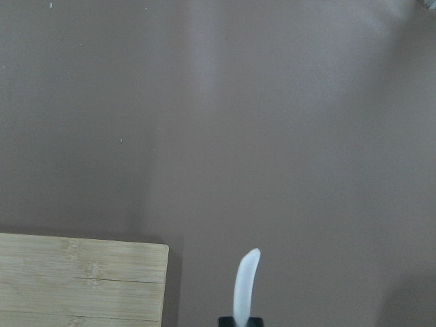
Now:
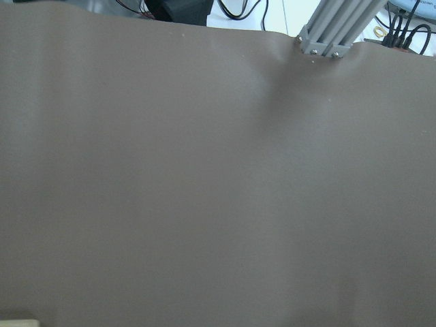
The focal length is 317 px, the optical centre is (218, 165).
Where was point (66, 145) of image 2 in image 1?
[191, 91]
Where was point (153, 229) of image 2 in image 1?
[274, 174]
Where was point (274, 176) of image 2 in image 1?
[395, 131]
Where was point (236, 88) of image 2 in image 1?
[353, 40]
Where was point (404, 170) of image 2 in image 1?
out of view
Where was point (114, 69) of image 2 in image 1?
[232, 20]
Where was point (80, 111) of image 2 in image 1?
[203, 60]
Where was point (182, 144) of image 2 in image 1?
[300, 95]
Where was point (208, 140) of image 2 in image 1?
[326, 92]
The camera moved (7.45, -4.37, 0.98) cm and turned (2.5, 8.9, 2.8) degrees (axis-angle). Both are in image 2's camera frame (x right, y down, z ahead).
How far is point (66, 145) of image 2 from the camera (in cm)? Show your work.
Match in image 1: (191, 91)
Lens distortion: small
Corrected for the turn = (191, 91) rotated by (-2.5, -8.9, -2.8) degrees = (137, 106)
Disparity in x = 137 - 66 = 71 px
Pixels from centre = 137 - 218 = -81 px
Depth = (focal length × move right - pixels from centre × move ahead) / disparity = (317 × 7.45 - (-81) × 0.98) / 71 = (2361.65 - (-79.38)) / 71 = 2441.03 / 71 = 34.4 cm
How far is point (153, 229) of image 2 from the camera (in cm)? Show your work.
Match in image 1: (274, 174)
Lens distortion: small
Corrected for the turn = (274, 174) rotated by (-2.5, -8.9, -2.8) degrees = (225, 186)
Disparity in x = 225 - 153 = 72 px
Pixels from centre = 225 - 218 = 7 px
Depth = (focal length × move right - pixels from centre × move ahead) / disparity = (317 × 7.45 - 7 × 0.98) / 72 = (2361.65 - 6.86) / 72 = 2354.79 / 72 = 32.7 cm
